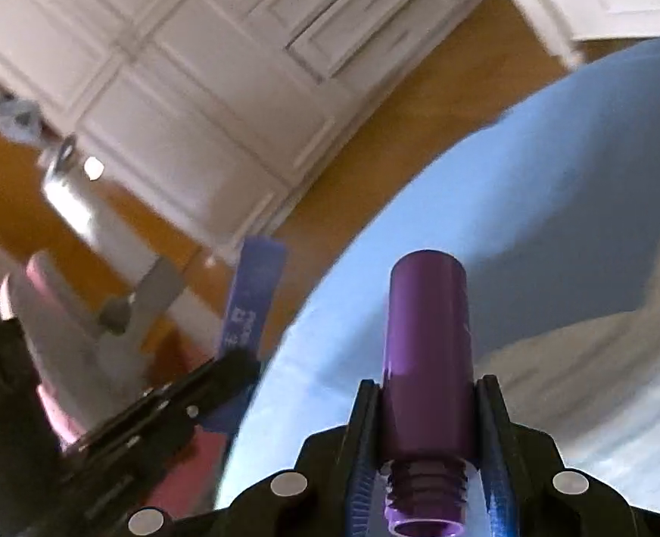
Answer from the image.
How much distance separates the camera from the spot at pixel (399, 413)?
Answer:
0.11 metres
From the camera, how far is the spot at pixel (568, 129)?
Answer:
0.25 metres
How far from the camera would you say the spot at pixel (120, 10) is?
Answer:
1.60 metres
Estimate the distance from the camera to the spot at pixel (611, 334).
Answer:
0.16 metres
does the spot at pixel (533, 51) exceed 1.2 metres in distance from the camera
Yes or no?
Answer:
yes
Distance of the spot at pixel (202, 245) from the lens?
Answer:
2.06 metres
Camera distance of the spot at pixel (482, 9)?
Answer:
2.07 metres
